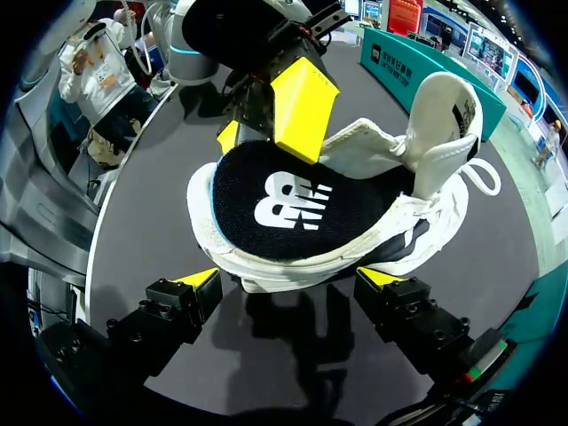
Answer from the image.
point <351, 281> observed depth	16.9cm.
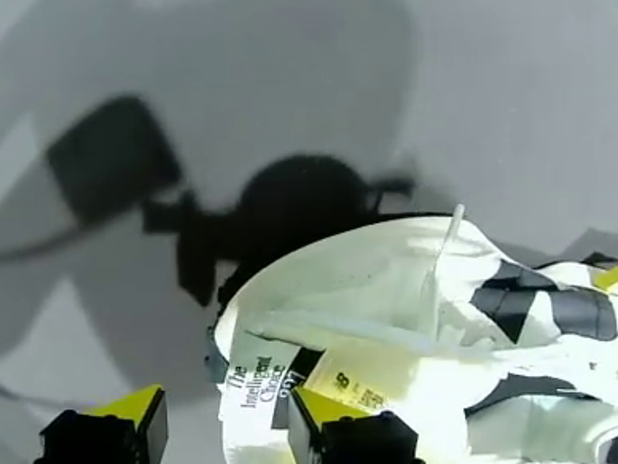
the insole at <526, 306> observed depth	17.2cm.
